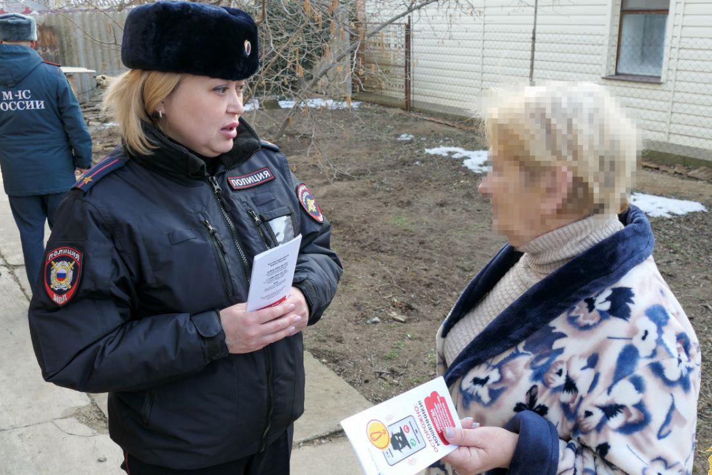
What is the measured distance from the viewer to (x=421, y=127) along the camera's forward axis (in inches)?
494

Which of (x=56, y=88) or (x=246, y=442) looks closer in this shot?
(x=246, y=442)

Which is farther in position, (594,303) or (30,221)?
(30,221)

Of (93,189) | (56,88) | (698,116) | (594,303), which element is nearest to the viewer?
(594,303)

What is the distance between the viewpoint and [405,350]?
4455mm

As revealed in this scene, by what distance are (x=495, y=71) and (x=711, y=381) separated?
9.67 meters

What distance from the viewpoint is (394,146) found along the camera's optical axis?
11.0 metres

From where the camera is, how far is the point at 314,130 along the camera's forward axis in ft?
19.2

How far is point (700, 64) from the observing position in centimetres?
920

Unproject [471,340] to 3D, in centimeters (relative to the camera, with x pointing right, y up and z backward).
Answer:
(28, -25, -163)

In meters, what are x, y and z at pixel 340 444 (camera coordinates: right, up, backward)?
(-0.08, -1.01, -3.26)

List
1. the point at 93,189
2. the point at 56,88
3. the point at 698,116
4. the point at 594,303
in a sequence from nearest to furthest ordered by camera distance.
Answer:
1. the point at 594,303
2. the point at 93,189
3. the point at 56,88
4. the point at 698,116

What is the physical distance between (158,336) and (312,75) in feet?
14.3

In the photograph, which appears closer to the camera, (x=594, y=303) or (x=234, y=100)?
(x=594, y=303)

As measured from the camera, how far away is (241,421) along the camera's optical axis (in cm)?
182

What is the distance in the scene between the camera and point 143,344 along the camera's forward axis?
5.41 feet

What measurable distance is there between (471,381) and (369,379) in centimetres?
257

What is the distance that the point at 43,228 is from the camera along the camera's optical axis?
478cm

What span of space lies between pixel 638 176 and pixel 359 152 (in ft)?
30.5

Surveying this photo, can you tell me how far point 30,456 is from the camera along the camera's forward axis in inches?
124

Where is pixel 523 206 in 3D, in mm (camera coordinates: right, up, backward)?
(370, 67, -1475)

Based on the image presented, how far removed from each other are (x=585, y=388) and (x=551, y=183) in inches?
17.0

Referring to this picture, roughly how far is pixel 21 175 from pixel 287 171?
3198mm
